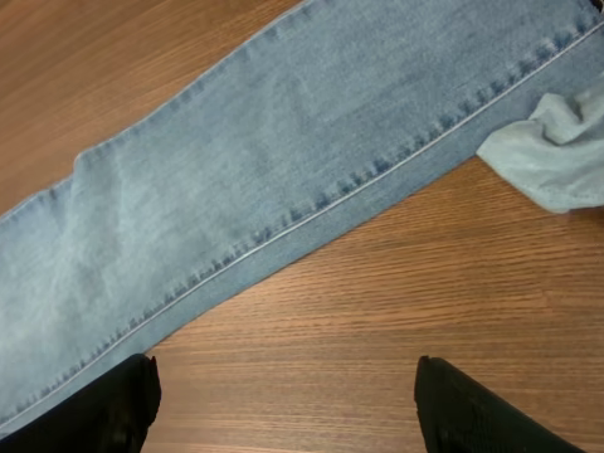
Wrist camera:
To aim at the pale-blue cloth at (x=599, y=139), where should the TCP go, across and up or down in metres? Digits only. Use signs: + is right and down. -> (0.161, -0.025)
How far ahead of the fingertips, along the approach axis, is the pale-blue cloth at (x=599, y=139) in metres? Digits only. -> 0.138
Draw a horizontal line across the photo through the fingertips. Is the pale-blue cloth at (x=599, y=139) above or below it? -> above
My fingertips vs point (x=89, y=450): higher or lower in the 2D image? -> higher
